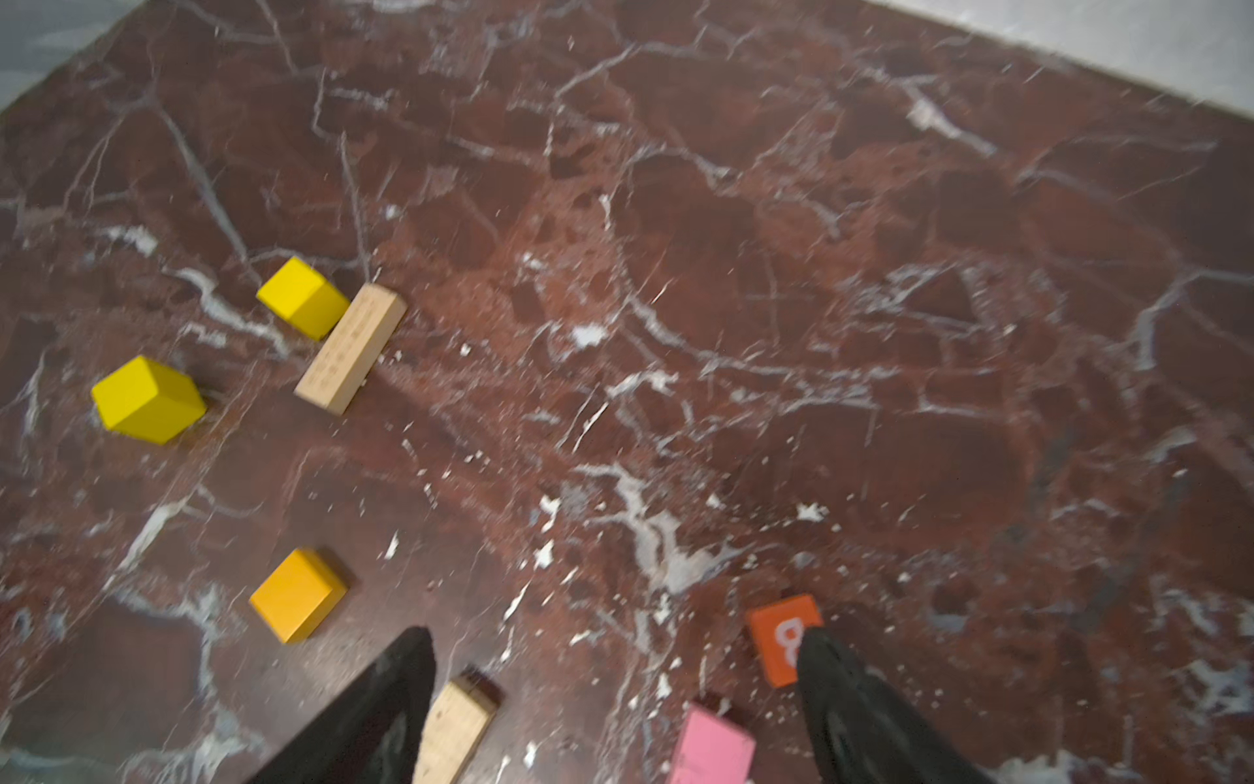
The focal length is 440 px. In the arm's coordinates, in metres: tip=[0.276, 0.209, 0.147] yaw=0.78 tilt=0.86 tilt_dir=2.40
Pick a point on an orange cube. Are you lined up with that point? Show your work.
Orange cube: at (777, 622)
Where the gripper would land if lowered vertically: (624, 614)
Gap right in the image ~ 0.071 m
Gap up in the image ~ -0.003 m
Image right, in the arm's axes = (cos(yaw), sin(yaw)) = (cos(0.78), sin(0.78)) = (0.711, 0.703)
Image up, in the arm's axes = (-sin(yaw), cos(yaw)) = (-0.703, 0.711)
Move = gap right * image right + gap up * image up = 0.071 * (0.711, 0.703) + (-0.003) * (-0.703, 0.711) = (0.053, 0.048) m
New position = tip + move = (0.276, 0.209) + (0.053, 0.048) = (0.329, 0.257) m
Distance to move = sqrt(0.053**2 + 0.048**2) = 0.072 m
Lined up (within 0.02 m)? 0.072 >= 0.02, so no
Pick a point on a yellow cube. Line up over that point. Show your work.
Yellow cube: at (150, 404)
Where the gripper would land if lowered vertically: (624, 614)
Gap right in the image ~ -0.261 m
Gap up in the image ~ 0.103 m
Image right, in the arm's axes = (cos(yaw), sin(yaw)) = (cos(0.78), sin(0.78)) = (0.711, 0.703)
Image up, in the arm's axes = (-sin(yaw), cos(yaw)) = (-0.703, 0.711)
Move = gap right * image right + gap up * image up = -0.261 * (0.711, 0.703) + 0.103 * (-0.703, 0.711) = (-0.258, -0.110) m
New position = tip + move = (0.276, 0.209) + (-0.258, -0.110) = (0.018, 0.099) m
Distance to move = sqrt((-0.258)**2 + (-0.110)**2) = 0.280 m
Already lined up (within 0.02 m)? 0.280 >= 0.02, so no
